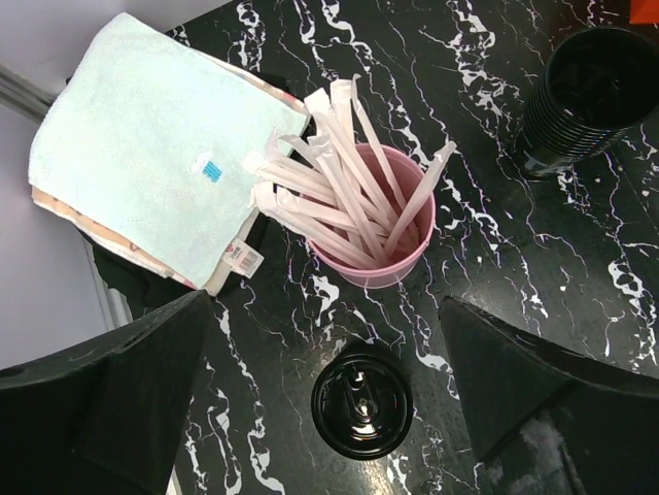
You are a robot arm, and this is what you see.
Query: distance camera the pink cup at (376, 248)
I need it in centimetres.
Result: about 39.0 cm
Query: Find the distance between the takeout coffee at (361, 402) and the camera. I need it in centimetres.
Result: about 36.4 cm
Query: Range to the open black cup at (592, 93) (centimetres)?
Result: about 36.7 cm
Query: I want to know how far pixel (476, 334) is from the camera. I need it in centimetres.
Result: about 11.6 cm
